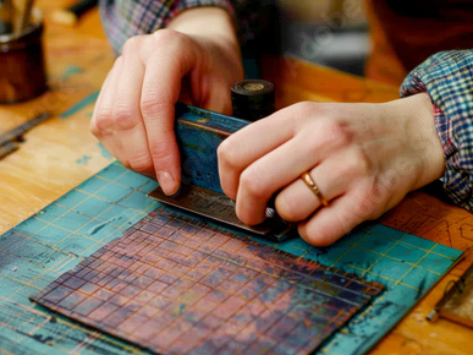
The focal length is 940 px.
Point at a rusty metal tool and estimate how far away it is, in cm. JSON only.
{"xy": [205, 162], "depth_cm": 54.5}
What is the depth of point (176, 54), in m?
0.57
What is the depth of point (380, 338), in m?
0.47
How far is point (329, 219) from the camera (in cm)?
50.7
